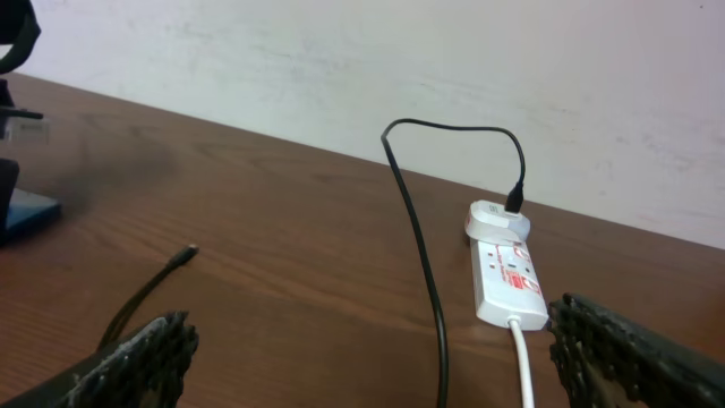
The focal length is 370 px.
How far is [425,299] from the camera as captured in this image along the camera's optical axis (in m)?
0.36

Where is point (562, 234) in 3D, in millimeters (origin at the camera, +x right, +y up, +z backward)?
(292, -46, -525)

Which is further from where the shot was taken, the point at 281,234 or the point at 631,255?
the point at 631,255

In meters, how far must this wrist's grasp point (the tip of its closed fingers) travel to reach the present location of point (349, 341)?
0.22

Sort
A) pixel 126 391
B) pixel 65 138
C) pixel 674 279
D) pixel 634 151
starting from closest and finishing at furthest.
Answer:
pixel 126 391
pixel 674 279
pixel 65 138
pixel 634 151

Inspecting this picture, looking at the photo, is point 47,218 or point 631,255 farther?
point 631,255

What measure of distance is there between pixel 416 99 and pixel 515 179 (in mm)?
210

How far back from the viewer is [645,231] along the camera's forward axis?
0.58 meters

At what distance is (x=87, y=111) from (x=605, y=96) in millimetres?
802

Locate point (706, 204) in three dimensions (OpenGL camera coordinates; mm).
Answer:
(532, -4, -558)

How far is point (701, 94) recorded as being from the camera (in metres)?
0.50

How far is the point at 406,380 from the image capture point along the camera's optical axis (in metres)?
0.28

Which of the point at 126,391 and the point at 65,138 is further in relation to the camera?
the point at 65,138

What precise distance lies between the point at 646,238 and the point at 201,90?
761 mm

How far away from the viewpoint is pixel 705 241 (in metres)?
0.58

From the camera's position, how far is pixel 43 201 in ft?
1.20

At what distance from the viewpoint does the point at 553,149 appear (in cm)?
56.8

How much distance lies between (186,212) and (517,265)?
36.7 cm

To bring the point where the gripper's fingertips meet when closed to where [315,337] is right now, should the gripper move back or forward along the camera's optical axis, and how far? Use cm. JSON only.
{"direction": "forward", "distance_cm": 20.3}

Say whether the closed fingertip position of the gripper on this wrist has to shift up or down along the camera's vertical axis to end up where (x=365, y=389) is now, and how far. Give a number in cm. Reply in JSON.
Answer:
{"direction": "down", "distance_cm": 10.1}

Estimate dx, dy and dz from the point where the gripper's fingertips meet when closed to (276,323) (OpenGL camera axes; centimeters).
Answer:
(-6.8, -6.5, -20.8)

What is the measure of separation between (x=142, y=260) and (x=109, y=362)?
0.31 meters

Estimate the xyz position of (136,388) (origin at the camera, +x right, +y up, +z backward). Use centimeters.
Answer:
(-4.4, -3.7, -7.2)

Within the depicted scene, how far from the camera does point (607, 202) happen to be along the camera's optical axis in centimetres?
58.8

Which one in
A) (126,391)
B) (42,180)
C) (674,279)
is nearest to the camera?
(126,391)

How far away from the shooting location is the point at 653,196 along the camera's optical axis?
0.57 metres

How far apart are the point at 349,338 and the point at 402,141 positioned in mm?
376
